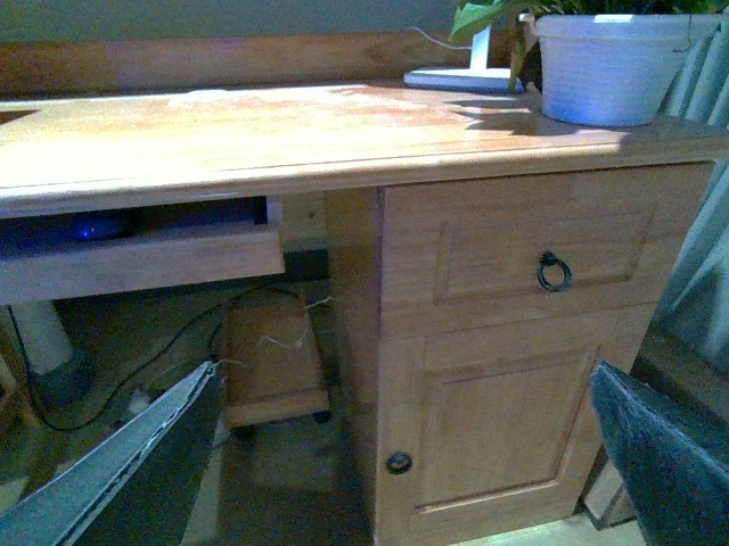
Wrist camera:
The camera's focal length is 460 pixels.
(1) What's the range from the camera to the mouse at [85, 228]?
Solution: Approximately 39 cm.
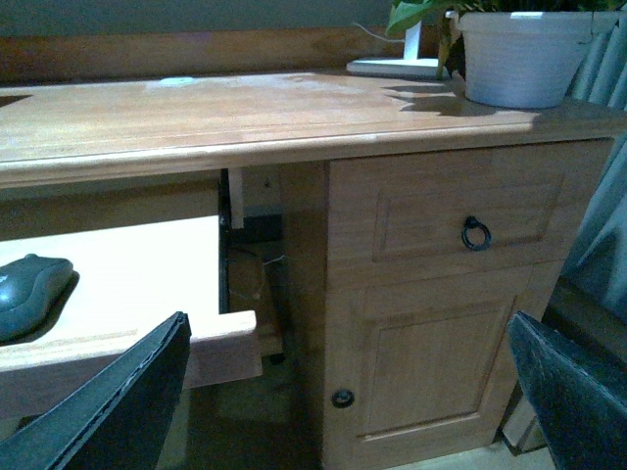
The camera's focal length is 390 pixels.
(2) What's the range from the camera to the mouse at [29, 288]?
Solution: Approximately 26 cm.
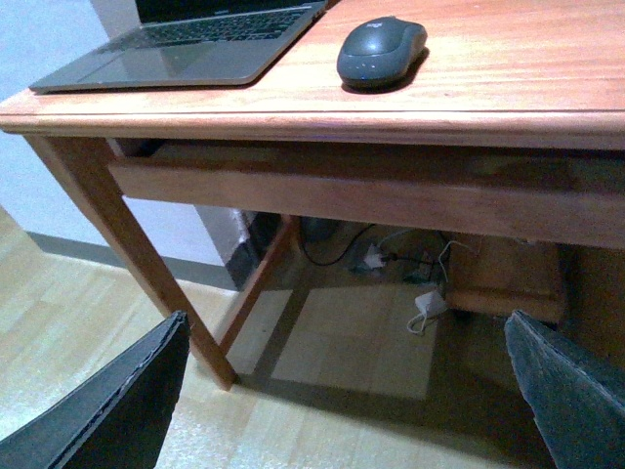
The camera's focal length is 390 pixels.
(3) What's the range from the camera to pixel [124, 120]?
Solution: Approximately 34 cm.
